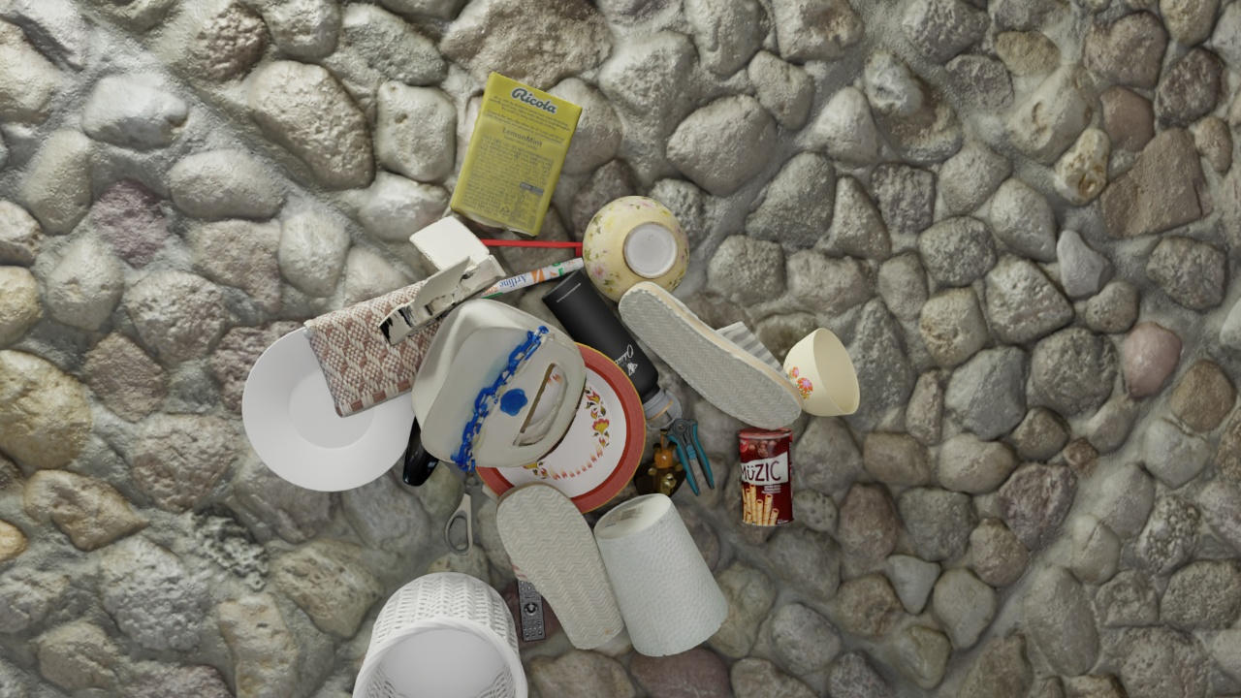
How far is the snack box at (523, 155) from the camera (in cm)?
111.5
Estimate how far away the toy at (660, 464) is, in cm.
115.6
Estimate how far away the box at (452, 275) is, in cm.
100.6
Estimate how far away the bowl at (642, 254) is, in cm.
113.1
